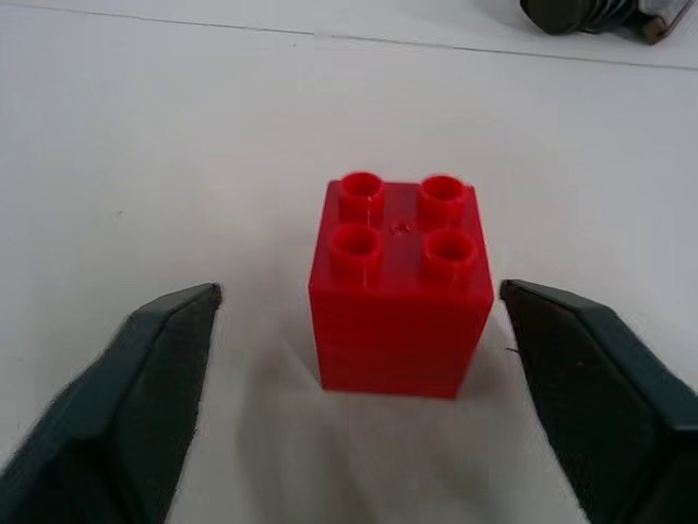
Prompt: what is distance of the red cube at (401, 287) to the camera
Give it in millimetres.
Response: Looks like 78 millimetres.

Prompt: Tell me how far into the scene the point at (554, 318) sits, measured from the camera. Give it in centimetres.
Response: About 7.8 centimetres from the camera.

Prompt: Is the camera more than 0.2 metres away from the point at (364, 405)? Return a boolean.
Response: False

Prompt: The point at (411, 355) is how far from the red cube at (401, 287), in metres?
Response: Best guess: 0.019 metres.

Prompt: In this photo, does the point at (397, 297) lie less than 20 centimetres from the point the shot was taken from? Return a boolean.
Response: True

